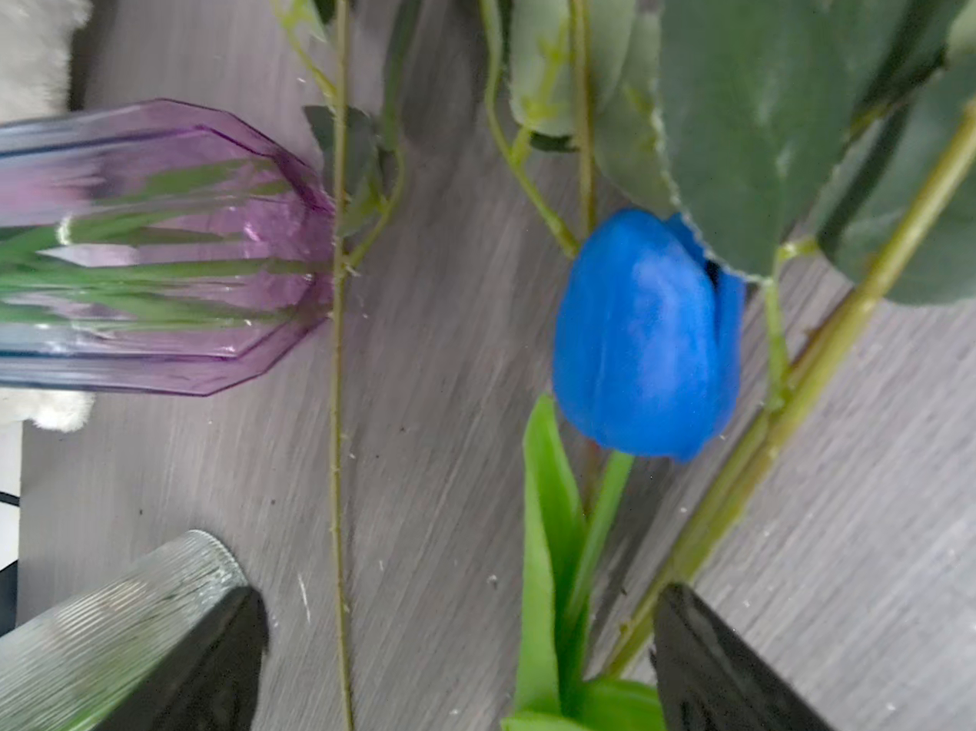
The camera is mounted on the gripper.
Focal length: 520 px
(1) distance camera the blue tulip located at x=649, y=338
Tell me briefly.
Solution: I'd estimate 8.6 centimeters.
(2) Is the robot's tool lined up with the blue tulip located at x=649, y=338, allowing 2 centimeters of error?
Solution: No
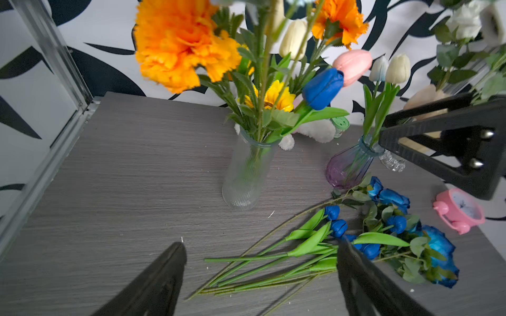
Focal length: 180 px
(3) distance camera the purple vase located at x=348, y=169
Tell me briefly.
Solution: I'd estimate 43.7 centimeters.
